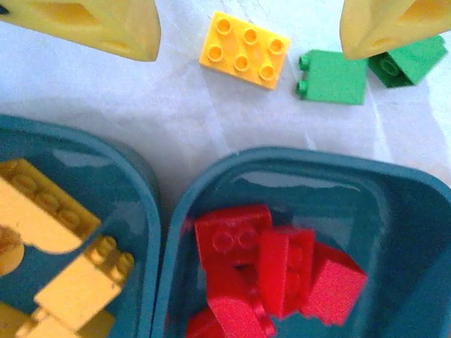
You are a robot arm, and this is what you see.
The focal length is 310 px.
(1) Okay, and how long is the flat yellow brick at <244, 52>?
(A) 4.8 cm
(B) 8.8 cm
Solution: (A)
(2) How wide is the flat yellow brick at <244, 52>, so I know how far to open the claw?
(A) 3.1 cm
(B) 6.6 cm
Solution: (A)
